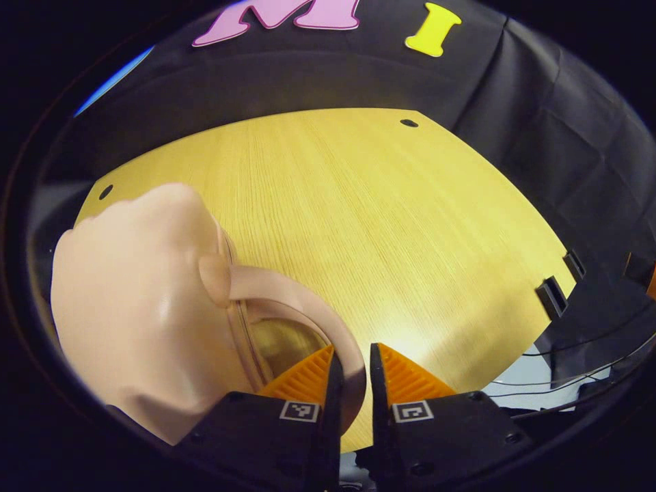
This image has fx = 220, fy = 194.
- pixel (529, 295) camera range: 22 centimeters.
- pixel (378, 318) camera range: 21 centimeters.
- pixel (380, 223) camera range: 28 centimeters.
